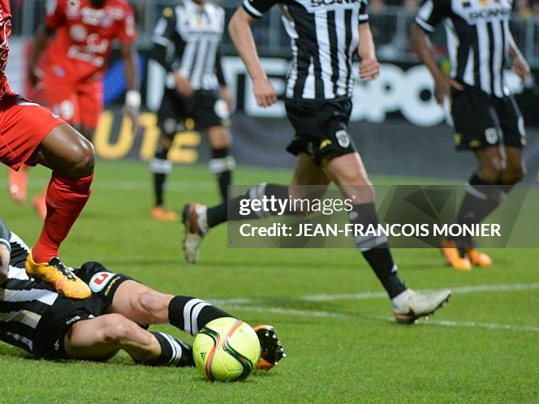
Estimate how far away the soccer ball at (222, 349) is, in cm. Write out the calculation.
Edges: (192, 349), (261, 349)
True size ≈ 29.0 cm
Apparent size = 261 - 192 = 69 px
Focal length ≈ 2520 px
Distance from the camera = focal length · true size / apparent size = 2520 · 29.0 / 69 = 1059.1 cm
